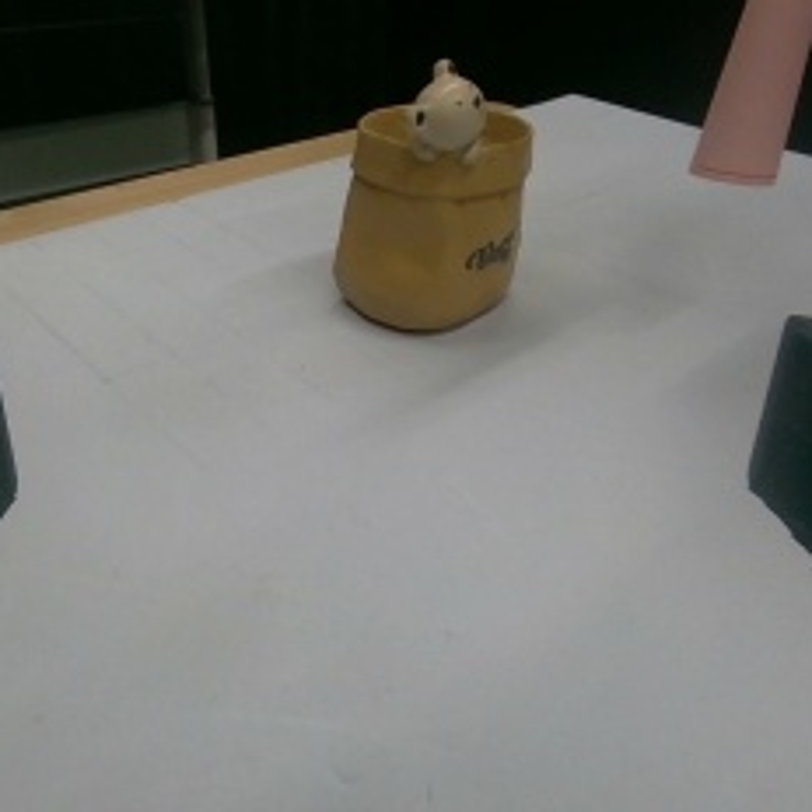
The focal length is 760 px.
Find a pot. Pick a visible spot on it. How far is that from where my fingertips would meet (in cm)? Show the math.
Where the fingertips would meet: pixel (377, 359), depth ≈ 10.8 cm
Pot: pixel (435, 225), depth ≈ 30.1 cm
Forward = object depth - fingertip depth = 30.1 - 10.8 = 19.3 cm
Right of the fingertips ≈ 3.2 cm
Down from the fingertips ≈ -6.2 cm
Straight-line distance = √(forward² + right² + down²) = √(19.3² + 3.2² + (-6.2)²) = 20.5 cm
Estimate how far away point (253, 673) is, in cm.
18.8
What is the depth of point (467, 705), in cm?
18.3
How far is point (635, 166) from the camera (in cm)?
53.0
